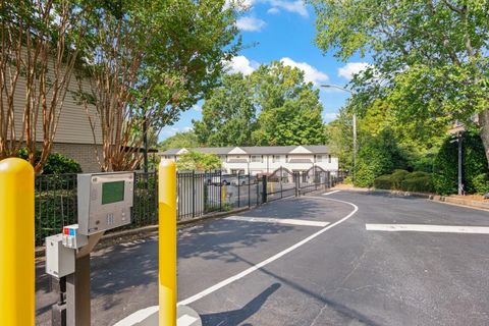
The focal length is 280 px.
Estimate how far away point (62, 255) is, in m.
2.03
